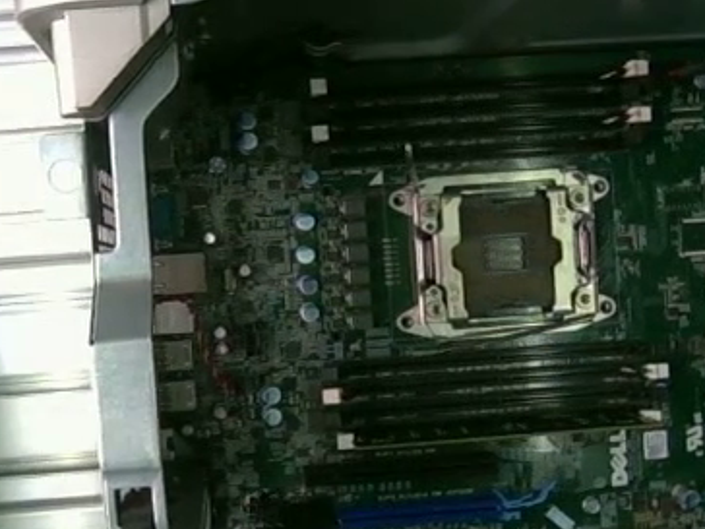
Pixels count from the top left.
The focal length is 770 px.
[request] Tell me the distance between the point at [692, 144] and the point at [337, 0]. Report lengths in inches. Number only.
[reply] 7.9
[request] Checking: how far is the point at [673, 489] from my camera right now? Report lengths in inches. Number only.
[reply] 14.9
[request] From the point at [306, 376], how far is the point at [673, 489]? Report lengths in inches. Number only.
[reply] 7.2
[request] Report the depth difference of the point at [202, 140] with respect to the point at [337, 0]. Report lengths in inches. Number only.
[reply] 3.0
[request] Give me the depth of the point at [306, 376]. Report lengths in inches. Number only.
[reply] 13.8
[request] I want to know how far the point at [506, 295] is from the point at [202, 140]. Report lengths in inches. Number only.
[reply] 6.2
